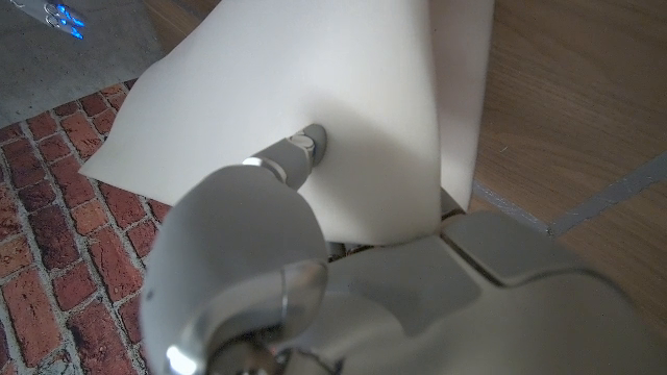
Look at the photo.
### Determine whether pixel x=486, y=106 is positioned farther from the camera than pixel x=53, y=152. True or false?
false

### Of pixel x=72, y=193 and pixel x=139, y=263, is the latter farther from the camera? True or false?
false

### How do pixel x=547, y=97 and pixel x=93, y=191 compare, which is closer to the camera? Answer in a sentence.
Checking pixel x=547, y=97 against pixel x=93, y=191, the one with less depth is pixel x=547, y=97.

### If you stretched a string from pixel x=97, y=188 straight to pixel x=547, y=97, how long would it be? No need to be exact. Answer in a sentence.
A straight line from pixel x=97, y=188 to pixel x=547, y=97 would be 892 mm long.

